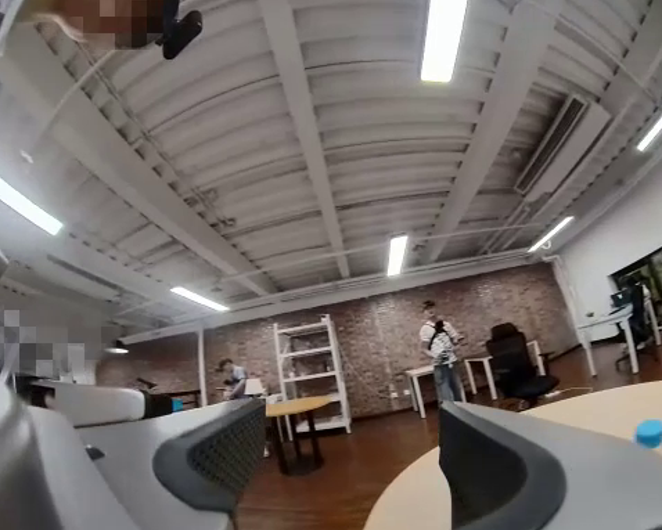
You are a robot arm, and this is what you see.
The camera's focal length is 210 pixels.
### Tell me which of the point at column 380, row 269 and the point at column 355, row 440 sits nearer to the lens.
The point at column 355, row 440

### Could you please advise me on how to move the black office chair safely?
Please hold it firmly by the backrest and roll it slowly, keeping it clear of the nearby desks and any cables on the floor.

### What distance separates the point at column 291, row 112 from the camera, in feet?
4.4 ft

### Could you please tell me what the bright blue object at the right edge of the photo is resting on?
The bright blue object is resting on a light wooden round-edged table.

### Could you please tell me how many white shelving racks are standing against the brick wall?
There is one white shelving rack against the brick wall.

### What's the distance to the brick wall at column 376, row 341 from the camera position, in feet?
12.8 ft

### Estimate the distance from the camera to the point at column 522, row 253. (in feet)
12.1 ft

